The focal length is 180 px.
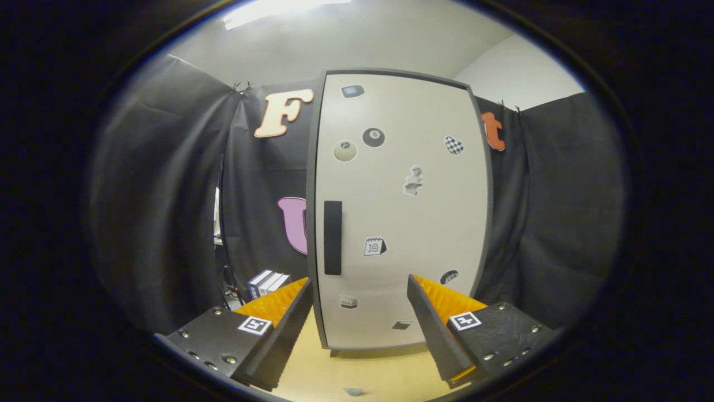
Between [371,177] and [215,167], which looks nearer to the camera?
[371,177]

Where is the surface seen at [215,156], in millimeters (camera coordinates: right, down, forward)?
(-739, -302, 663)

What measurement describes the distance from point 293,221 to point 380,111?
64.0 centimetres

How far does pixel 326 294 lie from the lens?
337mm

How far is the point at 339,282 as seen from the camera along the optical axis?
33.6cm

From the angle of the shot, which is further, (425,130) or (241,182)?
(241,182)

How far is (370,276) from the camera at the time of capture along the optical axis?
336 mm

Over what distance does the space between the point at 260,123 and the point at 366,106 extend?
0.703 metres

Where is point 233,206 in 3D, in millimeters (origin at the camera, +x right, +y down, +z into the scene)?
(-632, -8, 742)

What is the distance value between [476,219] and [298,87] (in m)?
0.994

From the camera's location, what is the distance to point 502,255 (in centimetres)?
82.4

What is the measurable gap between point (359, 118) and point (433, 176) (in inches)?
7.38

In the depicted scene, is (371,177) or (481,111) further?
(481,111)

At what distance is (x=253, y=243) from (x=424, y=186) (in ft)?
2.727

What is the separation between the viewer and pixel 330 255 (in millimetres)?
320

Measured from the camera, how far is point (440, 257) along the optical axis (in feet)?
1.098

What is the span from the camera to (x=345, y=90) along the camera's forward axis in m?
0.302

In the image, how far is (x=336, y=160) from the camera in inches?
12.33

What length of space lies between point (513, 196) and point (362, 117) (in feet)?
3.263

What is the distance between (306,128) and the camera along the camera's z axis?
728 mm

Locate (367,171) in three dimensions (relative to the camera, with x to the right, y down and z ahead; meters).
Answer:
(0.011, -0.074, 0.316)
